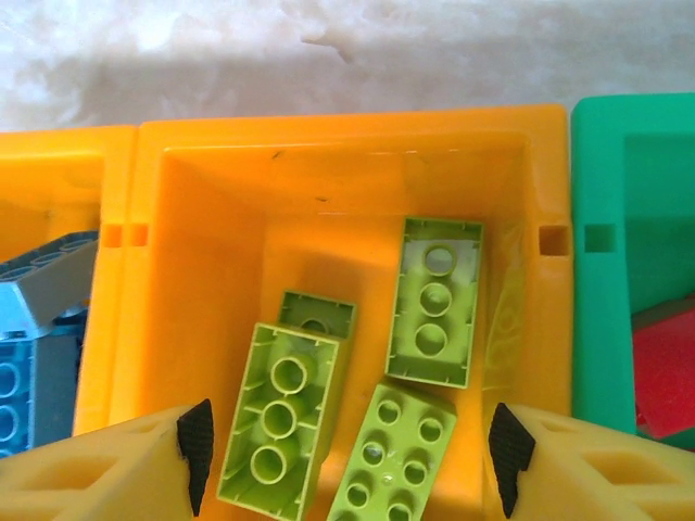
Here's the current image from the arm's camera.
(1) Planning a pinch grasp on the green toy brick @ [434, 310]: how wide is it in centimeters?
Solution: roughly 3.0 cm
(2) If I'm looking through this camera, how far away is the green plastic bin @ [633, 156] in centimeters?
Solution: roughly 11.5 cm
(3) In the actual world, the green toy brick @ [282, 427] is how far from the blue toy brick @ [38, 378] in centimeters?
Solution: roughly 9.5 cm
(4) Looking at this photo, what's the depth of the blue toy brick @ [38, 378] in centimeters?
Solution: roughly 15.9 cm
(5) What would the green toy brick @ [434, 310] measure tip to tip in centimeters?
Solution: roughly 6.2 cm
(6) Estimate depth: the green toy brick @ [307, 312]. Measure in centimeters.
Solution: roughly 18.1 cm
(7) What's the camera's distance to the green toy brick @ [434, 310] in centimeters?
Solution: roughly 16.1 cm
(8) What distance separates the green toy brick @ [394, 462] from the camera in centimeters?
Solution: roughly 15.7 cm
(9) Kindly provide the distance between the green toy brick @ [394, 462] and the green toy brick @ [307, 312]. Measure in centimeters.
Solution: roughly 6.8 cm
